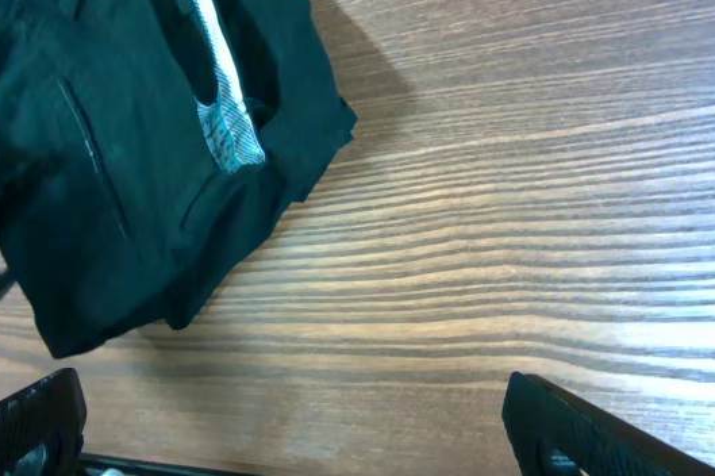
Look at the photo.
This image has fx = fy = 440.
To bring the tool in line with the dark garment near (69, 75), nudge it left.
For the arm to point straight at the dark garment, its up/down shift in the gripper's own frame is 4.7 cm up.
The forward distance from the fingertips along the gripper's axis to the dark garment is 22.3 cm.
